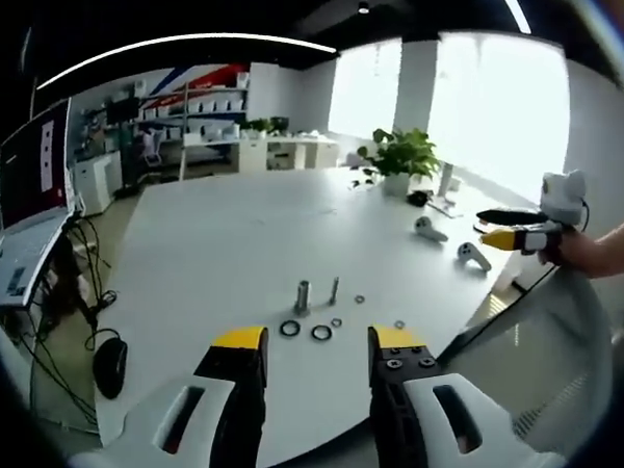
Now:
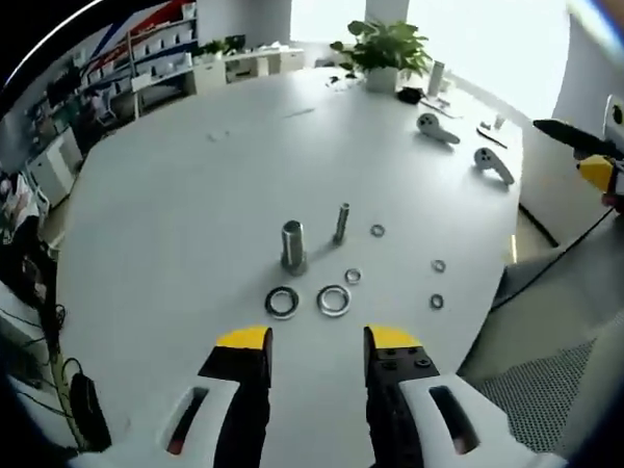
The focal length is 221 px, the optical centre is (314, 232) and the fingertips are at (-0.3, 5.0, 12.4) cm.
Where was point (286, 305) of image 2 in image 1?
[292, 331]
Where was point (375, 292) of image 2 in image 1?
[350, 334]
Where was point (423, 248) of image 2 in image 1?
[391, 312]
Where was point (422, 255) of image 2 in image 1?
[389, 317]
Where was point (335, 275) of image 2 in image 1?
[325, 320]
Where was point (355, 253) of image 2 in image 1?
[340, 310]
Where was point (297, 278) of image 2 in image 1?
[302, 318]
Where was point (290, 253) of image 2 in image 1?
[301, 300]
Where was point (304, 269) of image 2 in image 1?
[307, 314]
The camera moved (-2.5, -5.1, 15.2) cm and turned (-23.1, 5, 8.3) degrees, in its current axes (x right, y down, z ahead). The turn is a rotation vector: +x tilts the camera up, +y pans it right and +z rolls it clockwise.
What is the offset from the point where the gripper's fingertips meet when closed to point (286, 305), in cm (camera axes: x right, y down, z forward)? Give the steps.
Same point in image 1: (292, 331)
Lens distortion: too large to triangulate
Estimated depth: about 21.5 cm
Right of the camera: about -2.9 cm
Down from the camera: about 7.5 cm
Offset = (right, down, depth) - fingertips = (-2.9, 7.5, 21.5) - (-0.3, 5.0, 12.4) = (-2.6, 2.5, 9.1) cm
Between the fingers? no
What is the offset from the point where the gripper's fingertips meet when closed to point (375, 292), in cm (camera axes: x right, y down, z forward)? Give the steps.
Same point in image 1: (350, 334)
Lens distortion: too large to triangulate
Estimated depth: about 22.9 cm
Right of the camera: about 6.7 cm
Down from the camera: about 6.6 cm
Offset = (right, down, depth) - fingertips = (6.7, 6.6, 22.9) - (-0.3, 5.0, 12.4) = (7.0, 1.6, 10.5) cm
Between the fingers? no
